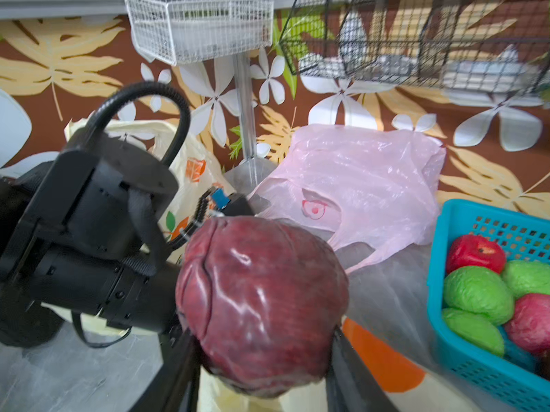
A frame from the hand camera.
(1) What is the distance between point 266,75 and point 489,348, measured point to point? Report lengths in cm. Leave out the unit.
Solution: 68.3
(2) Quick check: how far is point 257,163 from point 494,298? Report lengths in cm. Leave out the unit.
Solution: 61.5
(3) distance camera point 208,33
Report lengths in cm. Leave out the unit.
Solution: 42.6
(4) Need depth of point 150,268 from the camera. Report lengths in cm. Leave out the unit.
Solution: 17.9
